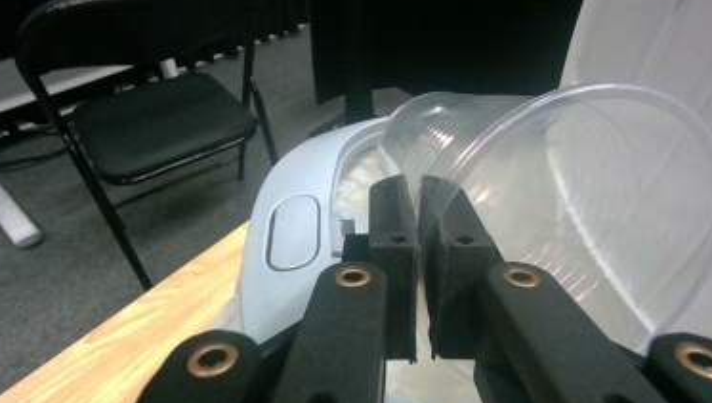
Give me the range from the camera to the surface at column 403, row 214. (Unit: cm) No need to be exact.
9

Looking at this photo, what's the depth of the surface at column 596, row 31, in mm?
197

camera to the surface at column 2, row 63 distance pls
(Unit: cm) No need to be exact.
138

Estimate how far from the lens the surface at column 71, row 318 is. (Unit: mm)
1124

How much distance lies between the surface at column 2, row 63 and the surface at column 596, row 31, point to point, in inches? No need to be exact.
69

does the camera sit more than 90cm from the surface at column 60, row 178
yes

